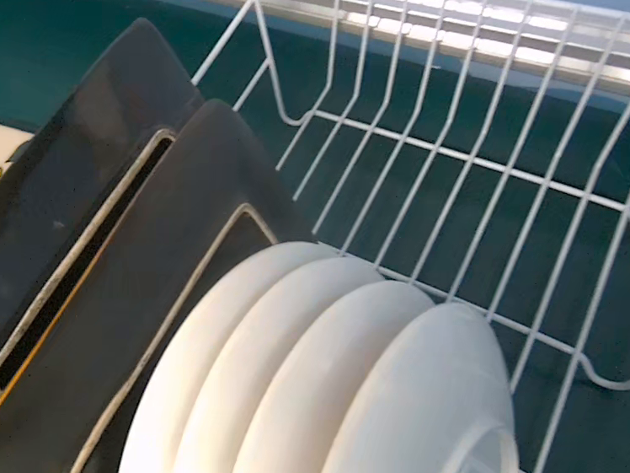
Q: For this photo, is the surface at (52,423) or the square plates seen at (47,269) closer to the camera?
a) the surface at (52,423) b) the square plates seen at (47,269)
A: a) the surface at (52,423)
Q: For this photo, is the surface at (88,133) or the surface at (56,338) closer to the camera?
a) the surface at (88,133) b) the surface at (56,338)
A: b) the surface at (56,338)
Q: Checking: how far is the surface at (398,373) from my camera right now?
a) 22.8 cm b) 5.8 cm c) 14.4 cm d) 9.2 cm
A: a) 22.8 cm
Q: Estimate the camera's range to the surface at (405,355).
a) 23.2 cm b) 11.4 cm
A: a) 23.2 cm
Q: How far off is the surface at (207,448) from whoever took this picture?
a) 89.1 cm b) 185.4 cm c) 42.8 cm d) 20.5 cm
A: d) 20.5 cm
